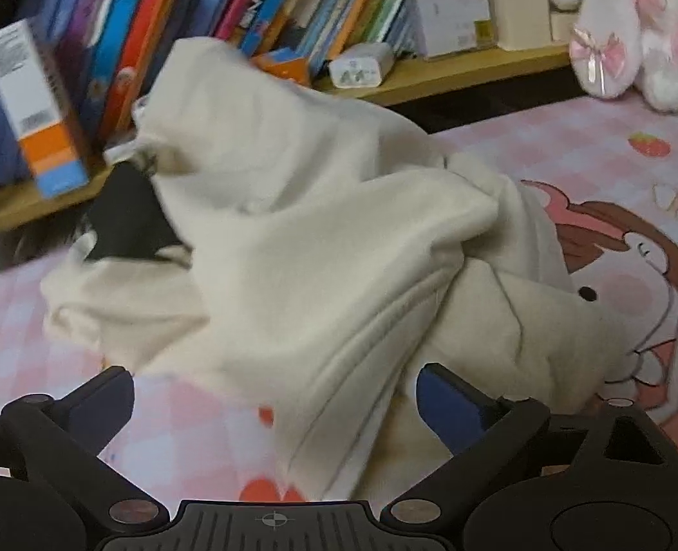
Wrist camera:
**Question:** If I'm looking through this camera, how far away is the spot at <270, 413>? I need it in centimeters. Round it. Return JSON.
**Answer:** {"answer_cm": 19}

**Question:** If I'm looking through this camera, how far away is the spot at <330, 236>? I need it in centimeters. Round it. Return JSON.
**Answer:** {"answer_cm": 17}

**Question:** If I'm looking through this camera, how far away is the spot at <216, 221>? I need it in centimeters. Round it. Return JSON.
**Answer:** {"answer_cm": 17}

